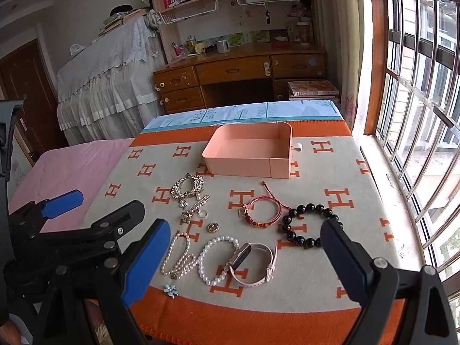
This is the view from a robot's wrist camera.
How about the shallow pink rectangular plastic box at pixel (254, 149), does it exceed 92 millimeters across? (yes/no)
Yes.
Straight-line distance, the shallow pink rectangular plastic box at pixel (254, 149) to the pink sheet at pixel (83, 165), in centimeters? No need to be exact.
95 centimeters.
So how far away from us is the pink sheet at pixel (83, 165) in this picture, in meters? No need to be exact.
0.81 meters.
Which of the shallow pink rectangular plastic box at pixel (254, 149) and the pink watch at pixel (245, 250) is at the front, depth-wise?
The pink watch.
